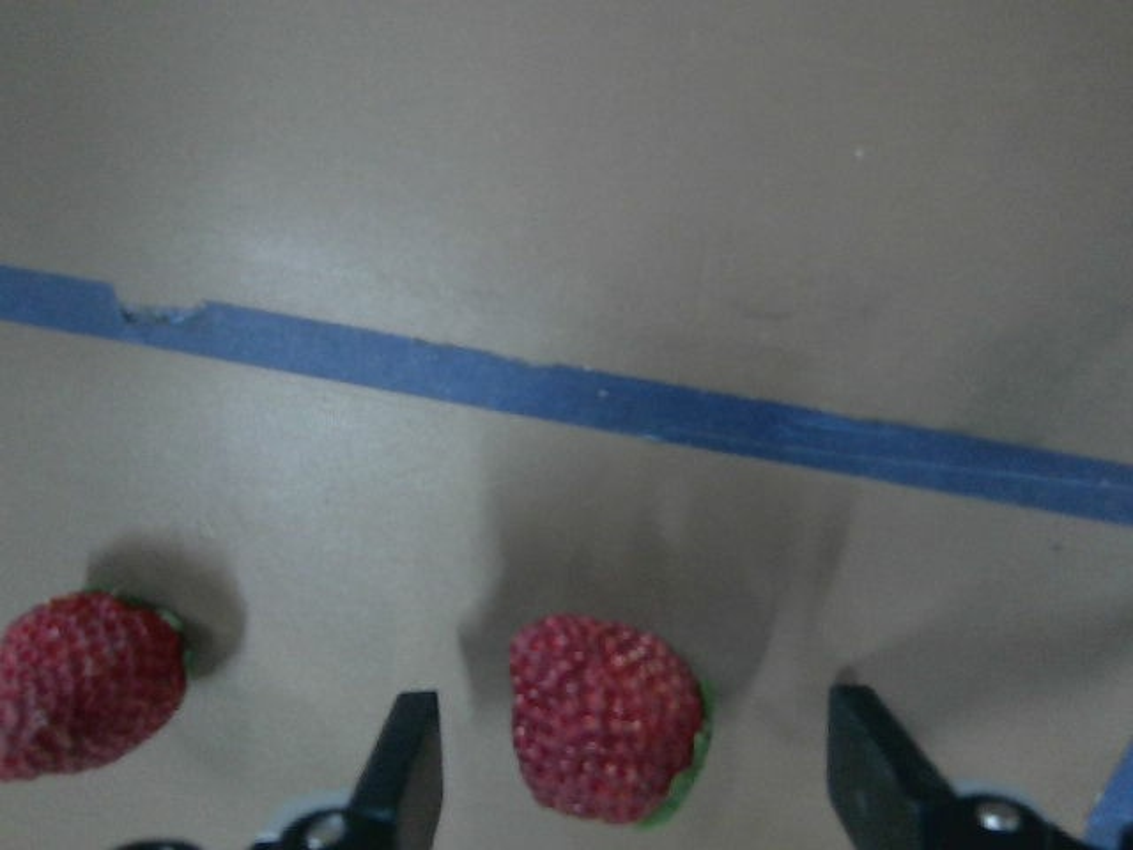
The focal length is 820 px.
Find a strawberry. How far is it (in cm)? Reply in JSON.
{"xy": [611, 730], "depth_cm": 12.2}
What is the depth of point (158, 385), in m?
0.14
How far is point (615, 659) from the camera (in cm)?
12.7
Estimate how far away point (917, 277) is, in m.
0.12
